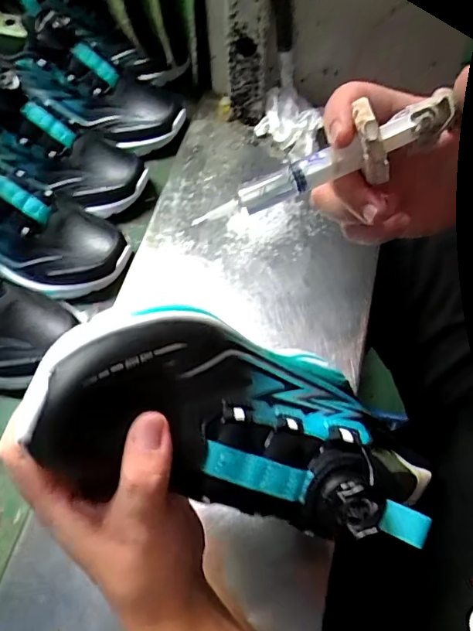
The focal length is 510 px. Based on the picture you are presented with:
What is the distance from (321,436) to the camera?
0.880ft

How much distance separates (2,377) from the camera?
45.7cm

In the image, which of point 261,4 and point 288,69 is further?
point 288,69

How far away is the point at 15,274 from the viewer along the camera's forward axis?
498 millimetres

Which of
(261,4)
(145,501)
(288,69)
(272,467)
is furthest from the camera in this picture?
(288,69)

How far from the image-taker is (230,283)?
47.9 centimetres

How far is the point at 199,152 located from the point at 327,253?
0.618 ft

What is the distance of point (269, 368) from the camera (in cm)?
29.2

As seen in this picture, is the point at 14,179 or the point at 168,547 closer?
the point at 168,547

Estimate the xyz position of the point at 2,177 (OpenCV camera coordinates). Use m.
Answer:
(-0.212, -0.125, 0.460)

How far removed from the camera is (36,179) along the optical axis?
0.53m

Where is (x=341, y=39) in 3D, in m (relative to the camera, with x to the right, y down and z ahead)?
(0.104, -0.275, 0.505)

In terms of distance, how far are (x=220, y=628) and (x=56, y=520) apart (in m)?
0.10

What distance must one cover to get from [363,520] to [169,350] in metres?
0.13

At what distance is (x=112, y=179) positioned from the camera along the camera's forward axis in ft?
1.76

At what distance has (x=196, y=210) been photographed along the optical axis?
1.719 ft

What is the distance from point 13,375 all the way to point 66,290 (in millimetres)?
97

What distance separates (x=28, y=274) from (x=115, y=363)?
31.0 centimetres

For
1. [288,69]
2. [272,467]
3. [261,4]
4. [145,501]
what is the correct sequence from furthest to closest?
[288,69]
[261,4]
[272,467]
[145,501]

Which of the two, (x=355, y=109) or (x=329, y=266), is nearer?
(x=355, y=109)

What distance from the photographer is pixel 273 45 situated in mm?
502

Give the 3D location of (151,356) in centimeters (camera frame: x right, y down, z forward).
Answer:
(-4.1, 2.0, 24.1)

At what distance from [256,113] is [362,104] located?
337 millimetres
